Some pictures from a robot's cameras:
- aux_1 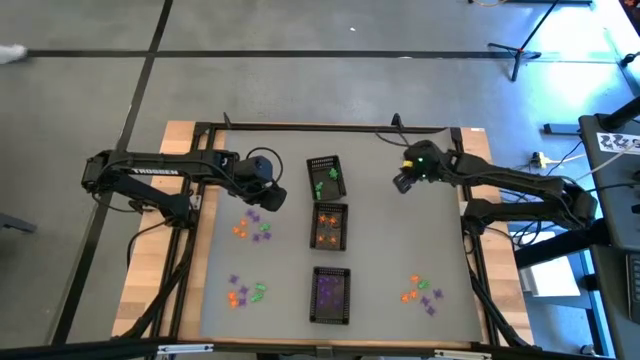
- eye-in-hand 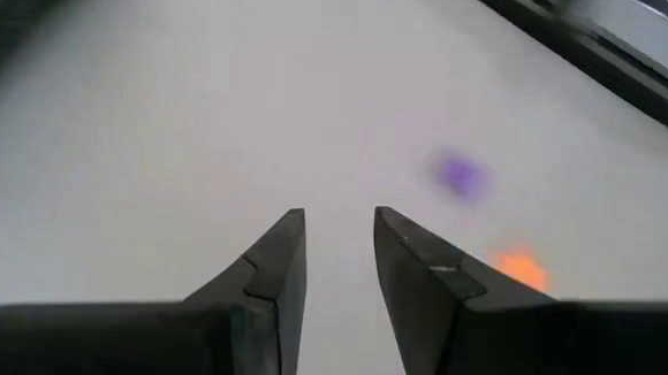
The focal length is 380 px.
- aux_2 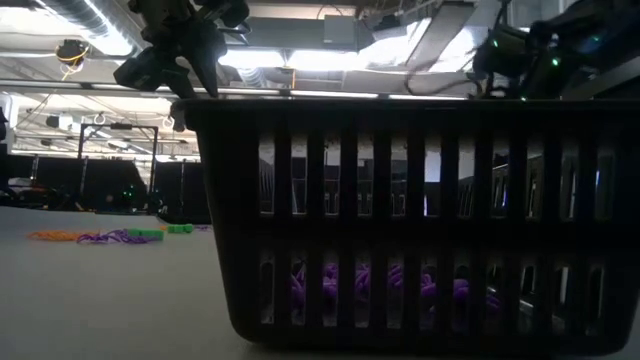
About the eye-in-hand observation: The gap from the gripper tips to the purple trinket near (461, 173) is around one hundred thirty-five millimetres.
